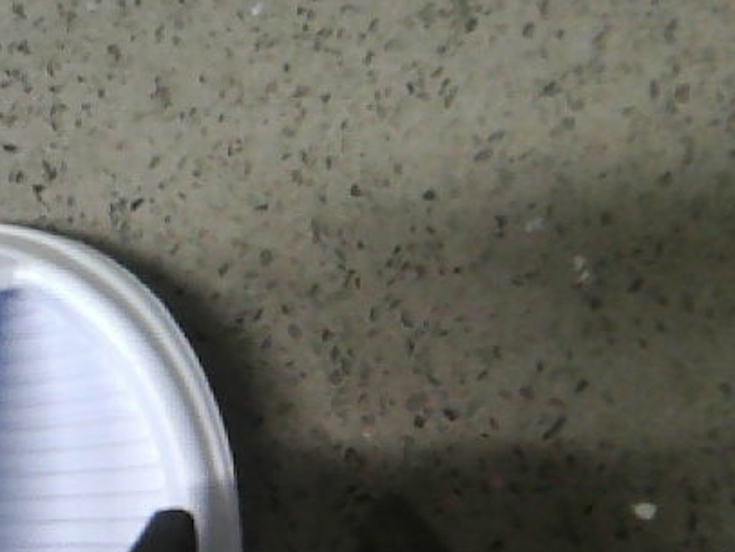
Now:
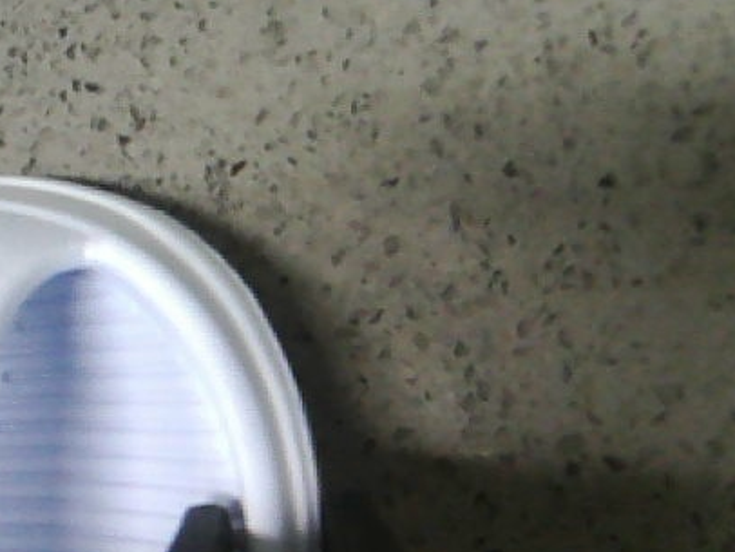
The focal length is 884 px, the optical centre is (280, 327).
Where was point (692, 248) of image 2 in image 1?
[493, 240]
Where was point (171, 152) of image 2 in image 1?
[79, 196]
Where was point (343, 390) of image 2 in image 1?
[232, 377]
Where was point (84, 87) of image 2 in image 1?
[2, 148]
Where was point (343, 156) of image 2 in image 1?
[222, 189]
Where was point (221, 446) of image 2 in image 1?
[130, 416]
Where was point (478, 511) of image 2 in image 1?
[347, 463]
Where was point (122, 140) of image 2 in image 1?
[36, 188]
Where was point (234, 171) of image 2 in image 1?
[133, 207]
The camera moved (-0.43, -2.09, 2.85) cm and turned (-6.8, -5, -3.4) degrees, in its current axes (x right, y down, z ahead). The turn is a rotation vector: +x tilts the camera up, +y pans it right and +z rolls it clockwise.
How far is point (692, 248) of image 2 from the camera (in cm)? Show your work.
Match in image 1: (493, 240)
Lens distortion: small
Corrected for the turn = (493, 240) rotated by (6.8, 5, 3.4) degrees = (590, 144)
Shift in y = 144 - 248 = -104 px
Pixels from centre = 144 - 327 = -183 px
Depth = (focal length · move down - pixels from centre · move ahead) / shift = (884 · (-2.09) - (-183) · 2.85) / (-104) = (-1847.56 - (-521.55)) / (-104) = -1326.01 / (-104) = 12.8 cm
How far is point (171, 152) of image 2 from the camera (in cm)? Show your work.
Match in image 1: (79, 196)
Lens distortion: small
Corrected for the turn = (79, 196) rotated by (6.8, 5, 3.4) degrees = (166, 80)
Shift in y = 80 - 152 = -72 px
Pixels from centre = 80 - 327 = -247 px
Depth = (focal length · move down - pixels from centre · move ahead) / shift = (884 · (-2.09) - (-247) · 2.85) / (-72) = (-1847.56 - (-703.95)) / (-72) = -1143.61 / (-72) = 15.9 cm
